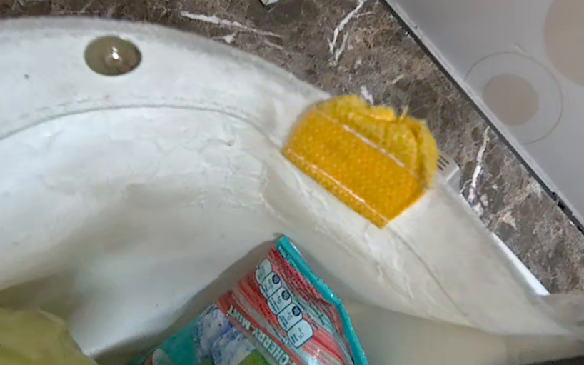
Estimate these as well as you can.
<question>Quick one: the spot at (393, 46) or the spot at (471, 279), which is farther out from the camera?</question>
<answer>the spot at (393, 46)</answer>
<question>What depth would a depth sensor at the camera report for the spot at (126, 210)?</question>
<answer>approximately 6.3 inches</answer>
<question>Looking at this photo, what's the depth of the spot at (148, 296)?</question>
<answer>approximately 8.7 inches</answer>
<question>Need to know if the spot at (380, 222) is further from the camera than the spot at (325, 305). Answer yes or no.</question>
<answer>no</answer>
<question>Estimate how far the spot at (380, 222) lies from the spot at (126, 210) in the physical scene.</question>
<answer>approximately 3.3 inches</answer>
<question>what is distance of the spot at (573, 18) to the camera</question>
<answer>approximately 17.3 inches</answer>
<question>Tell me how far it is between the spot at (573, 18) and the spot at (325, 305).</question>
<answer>approximately 14.8 inches</answer>
